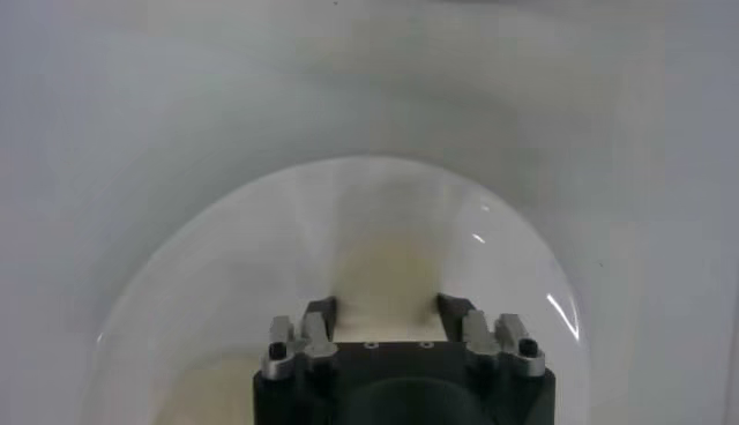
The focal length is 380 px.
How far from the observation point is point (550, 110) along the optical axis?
274 mm

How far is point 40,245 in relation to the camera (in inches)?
8.08

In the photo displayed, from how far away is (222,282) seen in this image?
0.216m

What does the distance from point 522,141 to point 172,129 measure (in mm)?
228

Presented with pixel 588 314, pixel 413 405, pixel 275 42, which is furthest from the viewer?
pixel 588 314

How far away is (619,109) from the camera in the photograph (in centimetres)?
28.7

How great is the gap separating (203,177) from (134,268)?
6.5 centimetres

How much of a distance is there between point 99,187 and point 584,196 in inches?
12.63

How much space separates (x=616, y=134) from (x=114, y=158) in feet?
1.118

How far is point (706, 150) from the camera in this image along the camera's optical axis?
30.9 cm

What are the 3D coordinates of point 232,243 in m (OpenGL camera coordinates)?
(-0.077, -0.013, -0.210)

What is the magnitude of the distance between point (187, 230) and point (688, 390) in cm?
41.1

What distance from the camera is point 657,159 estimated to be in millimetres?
299

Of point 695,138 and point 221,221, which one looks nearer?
point 221,221

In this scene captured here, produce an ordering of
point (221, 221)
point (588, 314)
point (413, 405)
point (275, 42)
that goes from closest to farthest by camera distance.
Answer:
point (413, 405)
point (221, 221)
point (275, 42)
point (588, 314)

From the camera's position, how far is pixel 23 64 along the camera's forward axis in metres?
0.199

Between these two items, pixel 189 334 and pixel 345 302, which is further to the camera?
pixel 345 302

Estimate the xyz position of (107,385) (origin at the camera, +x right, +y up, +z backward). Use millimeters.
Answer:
(-139, -87, -198)

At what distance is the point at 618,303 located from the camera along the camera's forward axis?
298mm

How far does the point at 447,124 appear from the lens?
0.840ft

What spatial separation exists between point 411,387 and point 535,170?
0.198 meters

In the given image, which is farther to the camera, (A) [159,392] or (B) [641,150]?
(B) [641,150]

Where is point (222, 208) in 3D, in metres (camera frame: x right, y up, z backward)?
(-0.079, 0.006, -0.199)
